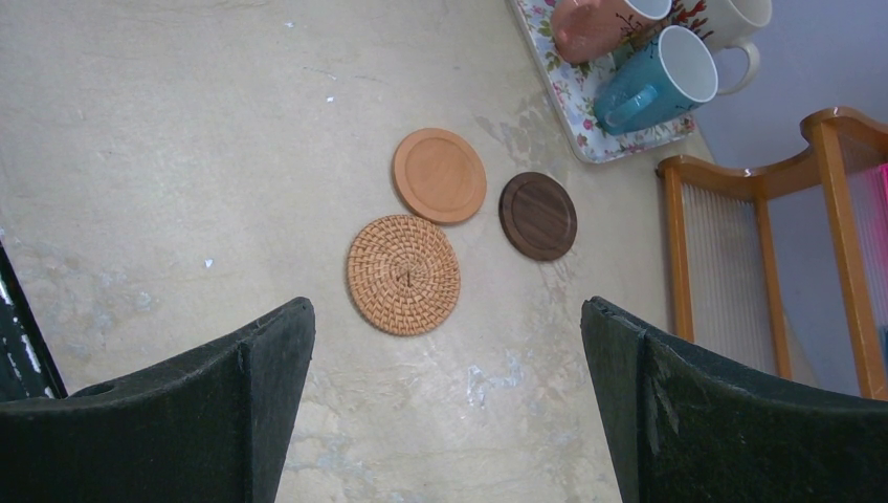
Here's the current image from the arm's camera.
- Is the gripper going to be short of the woven coaster at pixel (402, 257) even after moving 6.7 centimetres in the direction it points?
- Yes.
- Side of the light wooden coaster at pixel (436, 167) with respect to the end effector: left or right?
- Left.
- Which direction and how far sideways to align the fingertips with the light blue cup at pixel (664, 83)? A rough figure will do. Write numbers in words.
- Right by twenty centimetres.
- Tell me whether the woven coaster at pixel (402, 257) is left or right of the end effector.
- Left.
- Give the along-axis distance from the fingertip plane to the light wooden coaster at pixel (436, 167). A rough figure will do. Write numbers in words.
- Twenty-three centimetres.
- Is the light blue cup at pixel (664, 83) beyond where the jaws end up after a 10 centimetres advance along their pointing direction?
- Yes.
